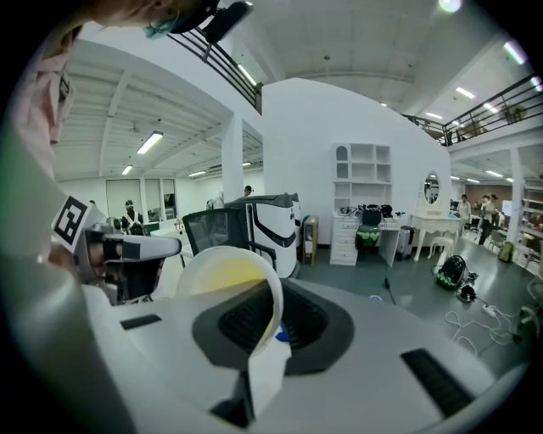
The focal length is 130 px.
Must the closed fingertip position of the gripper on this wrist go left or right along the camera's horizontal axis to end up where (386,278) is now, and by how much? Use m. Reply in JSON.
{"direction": "right", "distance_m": 1.335}

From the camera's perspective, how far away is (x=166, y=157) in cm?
285.5

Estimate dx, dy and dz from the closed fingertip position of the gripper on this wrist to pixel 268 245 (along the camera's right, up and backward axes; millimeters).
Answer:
(-76, -214, -1024)

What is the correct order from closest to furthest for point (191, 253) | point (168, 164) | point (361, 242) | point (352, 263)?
point (191, 253) < point (361, 242) < point (352, 263) < point (168, 164)

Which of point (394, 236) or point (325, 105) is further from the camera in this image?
point (325, 105)

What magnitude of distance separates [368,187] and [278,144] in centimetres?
177.5

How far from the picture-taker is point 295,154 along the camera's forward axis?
2183 mm

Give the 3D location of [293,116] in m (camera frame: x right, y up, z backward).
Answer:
(0.306, 1.880, -2.045)

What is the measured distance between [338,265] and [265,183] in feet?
6.396

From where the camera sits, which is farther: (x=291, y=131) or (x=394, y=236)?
(x=291, y=131)

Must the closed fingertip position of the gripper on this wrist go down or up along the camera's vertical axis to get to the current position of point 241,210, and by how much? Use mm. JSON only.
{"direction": "up", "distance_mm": 102}

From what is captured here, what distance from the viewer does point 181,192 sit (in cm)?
514.9

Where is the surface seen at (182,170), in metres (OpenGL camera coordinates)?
(-4.191, 1.994, -4.705)

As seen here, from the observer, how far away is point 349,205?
1.863 meters

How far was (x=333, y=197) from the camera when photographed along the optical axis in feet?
6.326

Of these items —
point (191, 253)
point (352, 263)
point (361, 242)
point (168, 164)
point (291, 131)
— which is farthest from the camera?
point (168, 164)

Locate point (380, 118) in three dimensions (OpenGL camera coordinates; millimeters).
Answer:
(1797, 1711, -1528)

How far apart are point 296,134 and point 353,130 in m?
1.007

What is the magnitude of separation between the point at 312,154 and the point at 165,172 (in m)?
6.133

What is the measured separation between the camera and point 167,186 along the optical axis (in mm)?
4836

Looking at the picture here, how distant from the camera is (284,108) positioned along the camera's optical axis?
2067 mm

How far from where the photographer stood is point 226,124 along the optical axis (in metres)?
1.571

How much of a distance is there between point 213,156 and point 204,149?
0.768 meters

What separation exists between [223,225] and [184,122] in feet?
7.621

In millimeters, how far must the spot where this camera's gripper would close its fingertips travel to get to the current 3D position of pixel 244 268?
27

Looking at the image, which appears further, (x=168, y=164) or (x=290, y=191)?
(x=168, y=164)

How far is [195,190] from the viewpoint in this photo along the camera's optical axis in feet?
17.612
